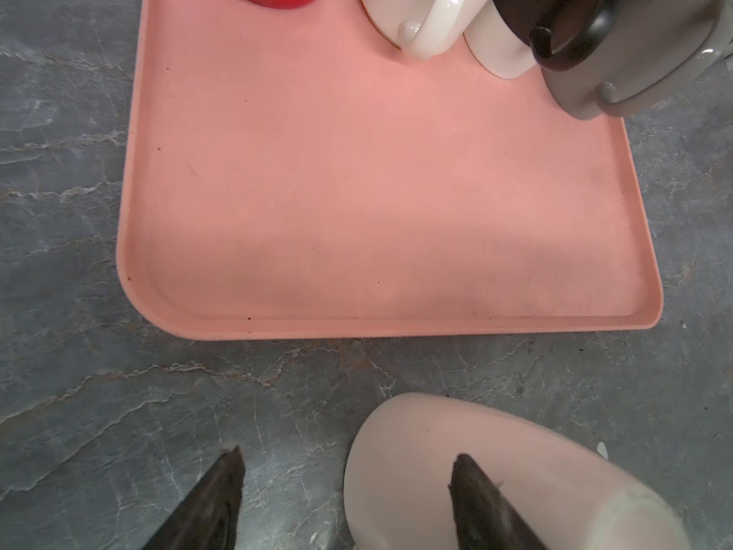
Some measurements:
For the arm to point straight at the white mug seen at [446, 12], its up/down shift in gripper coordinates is 127 mm up.
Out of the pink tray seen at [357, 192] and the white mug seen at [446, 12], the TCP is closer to the pink tray.
